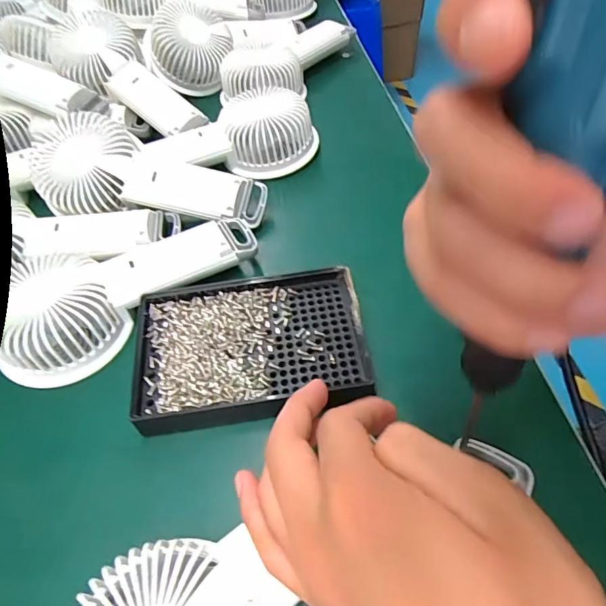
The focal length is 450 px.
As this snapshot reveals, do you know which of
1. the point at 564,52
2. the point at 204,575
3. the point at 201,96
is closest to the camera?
the point at 564,52

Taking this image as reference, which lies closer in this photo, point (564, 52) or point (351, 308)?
point (564, 52)

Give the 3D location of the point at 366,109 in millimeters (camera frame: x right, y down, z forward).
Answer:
(64, -194, 446)

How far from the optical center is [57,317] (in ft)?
0.900

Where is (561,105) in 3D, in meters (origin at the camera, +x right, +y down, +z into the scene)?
(0.060, -0.046, 0.105)

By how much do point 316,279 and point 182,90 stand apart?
0.296 meters

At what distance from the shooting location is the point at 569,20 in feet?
0.312

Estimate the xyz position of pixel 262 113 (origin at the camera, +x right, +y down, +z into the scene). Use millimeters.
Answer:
(-35, -161, 380)

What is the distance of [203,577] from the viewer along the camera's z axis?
0.612 ft

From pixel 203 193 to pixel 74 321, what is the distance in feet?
0.436

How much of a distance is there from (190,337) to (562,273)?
21.0 cm

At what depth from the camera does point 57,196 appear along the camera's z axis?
33.4 cm

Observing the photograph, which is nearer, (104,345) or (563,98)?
(563,98)

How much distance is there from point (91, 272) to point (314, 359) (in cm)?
15.6

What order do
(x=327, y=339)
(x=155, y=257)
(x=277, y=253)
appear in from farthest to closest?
(x=277, y=253) → (x=155, y=257) → (x=327, y=339)

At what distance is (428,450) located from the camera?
0.147 metres

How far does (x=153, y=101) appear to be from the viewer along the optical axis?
0.415 metres

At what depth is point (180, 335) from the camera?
0.277m

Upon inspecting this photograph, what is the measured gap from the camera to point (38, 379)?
27.8 centimetres

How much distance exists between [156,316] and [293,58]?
1.052 feet

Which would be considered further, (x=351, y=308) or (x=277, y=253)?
(x=277, y=253)

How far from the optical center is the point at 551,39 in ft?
0.320
